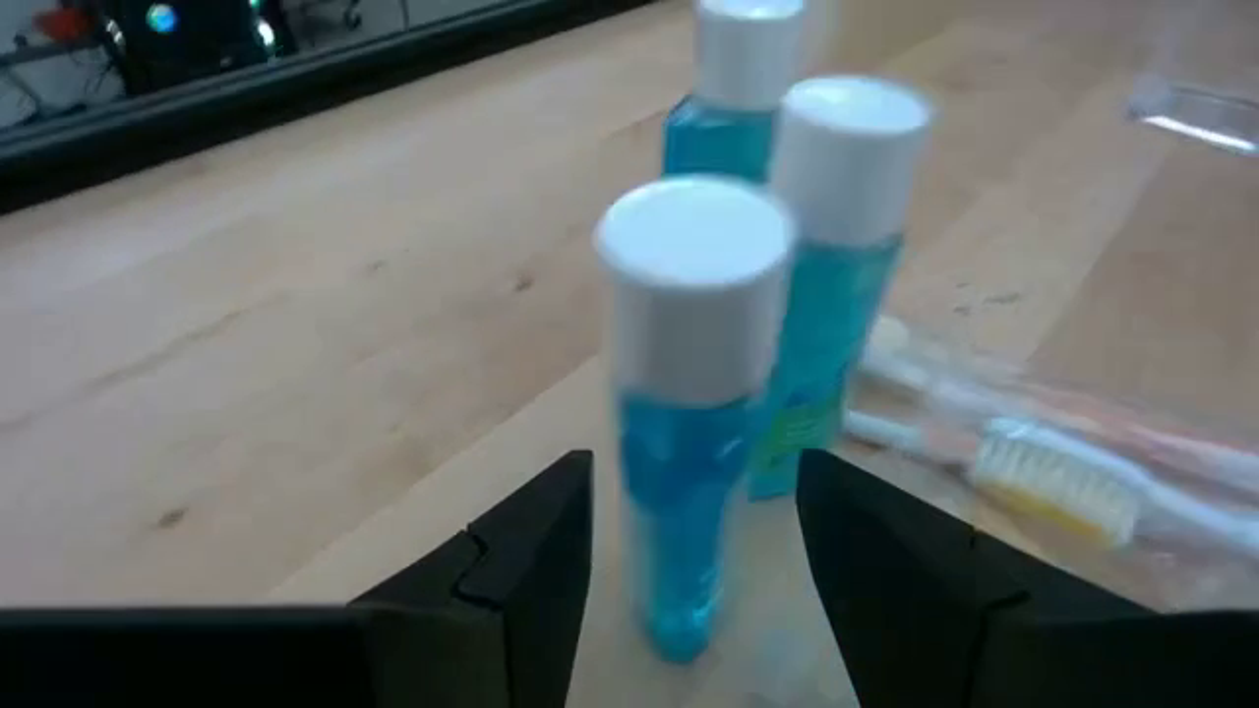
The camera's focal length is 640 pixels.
- Depth check: is the blue mouthwash bottle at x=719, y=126 closer to or farther from the camera than the white cap at x=697, y=235 is? Answer closer or farther.
= farther
- Is the white cap at x=697, y=235 narrow enough relative to a 4cm gripper opening?
= yes
- In the image, is the blue mouthwash bottle up or down from the white cap at x=697, y=235?
= up
